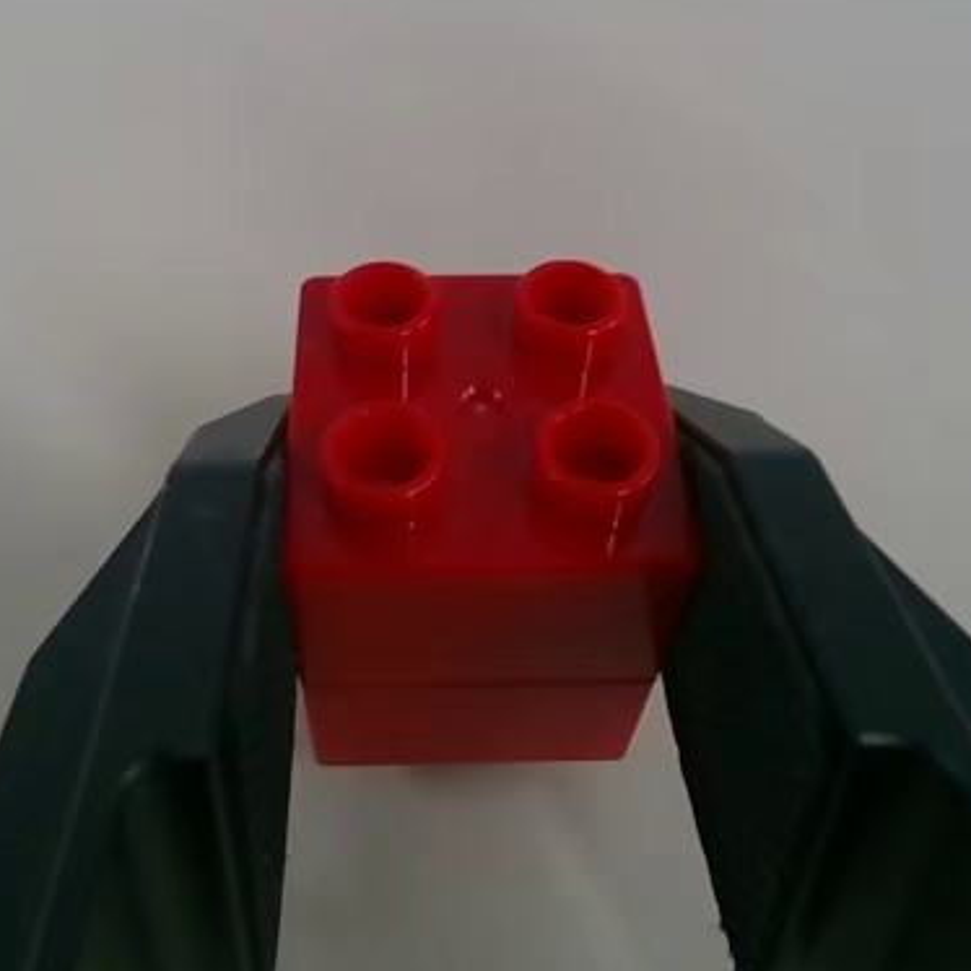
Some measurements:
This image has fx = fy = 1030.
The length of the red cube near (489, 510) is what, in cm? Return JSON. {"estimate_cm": 4.3}
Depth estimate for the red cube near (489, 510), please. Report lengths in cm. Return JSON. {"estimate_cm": 7.5}
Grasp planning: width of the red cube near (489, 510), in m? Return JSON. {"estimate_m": 0.030}
